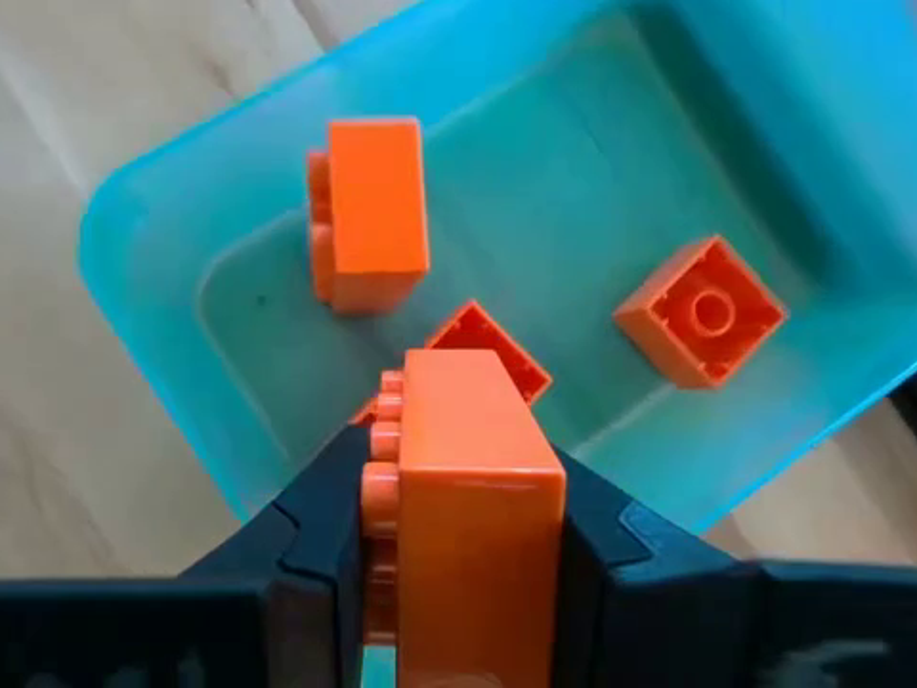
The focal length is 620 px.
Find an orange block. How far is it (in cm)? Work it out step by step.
Pixel: (700, 316)
Endpoints: (651, 362), (751, 270)
Apparent size = sqrt((751 - 651)^2 + (362 - 270)^2) = 136 px
True size ≈ 3.8 cm
Distance = focal length * true size / apparent size = 620 * 3.8 / 136 = 17.3 cm
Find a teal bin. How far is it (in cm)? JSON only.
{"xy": [644, 125], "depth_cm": 20.3}
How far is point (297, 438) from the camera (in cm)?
18.5
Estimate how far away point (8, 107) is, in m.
0.186
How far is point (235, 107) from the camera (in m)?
0.129
